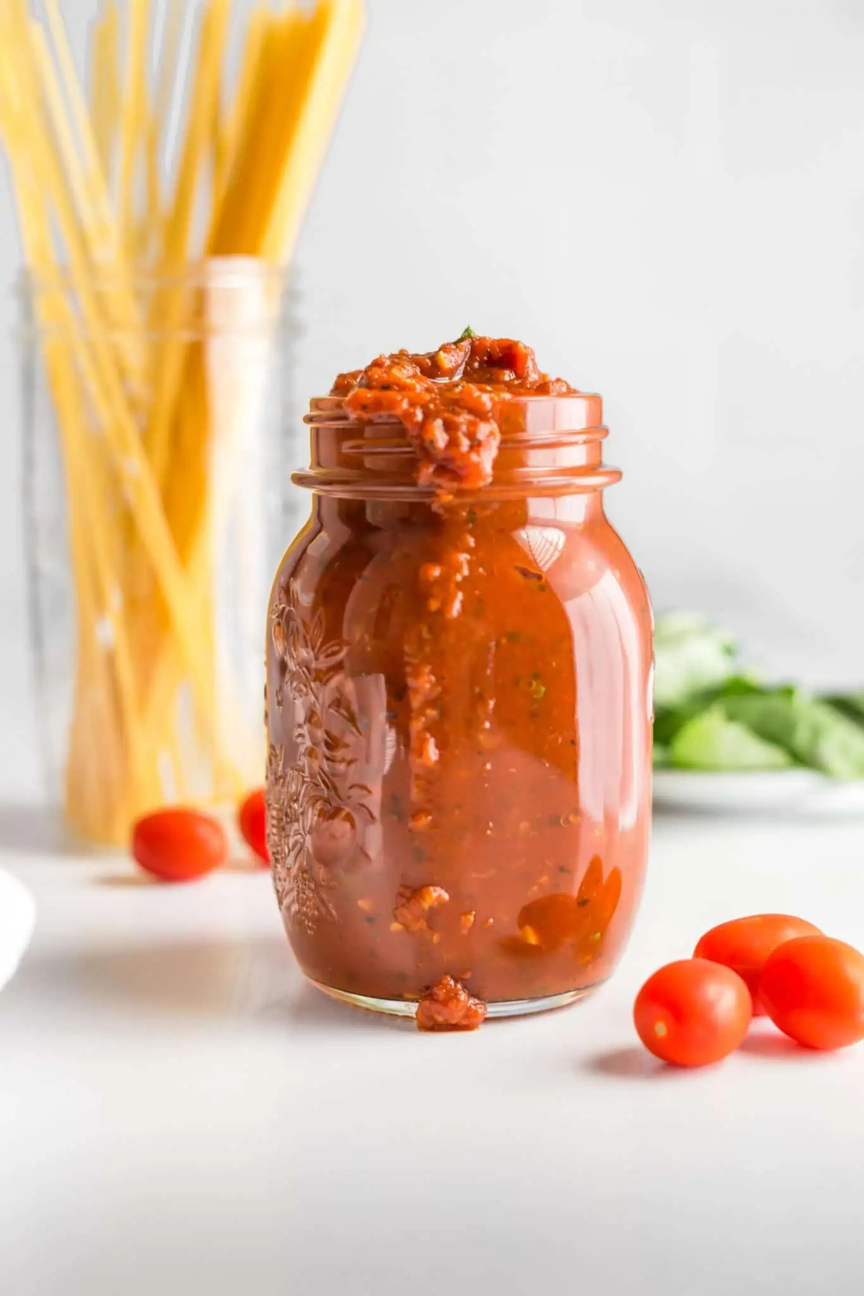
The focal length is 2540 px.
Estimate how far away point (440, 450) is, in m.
0.488
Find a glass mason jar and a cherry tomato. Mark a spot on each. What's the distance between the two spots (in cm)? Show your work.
Glass mason jar: at (459, 721), depth: about 49.7 cm
Cherry tomato: at (751, 945), depth: about 52.5 cm
Gap across the image: about 7.7 cm
Depth gap = 52.5 - 49.7 = 2.8 cm
Total distance = sqrt(gap across the image^2 + depth gap^2) = sqrt(7.7^2 + 2.8^2) = 8.2 cm
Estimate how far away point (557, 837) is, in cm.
50.4
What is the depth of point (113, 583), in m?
0.674
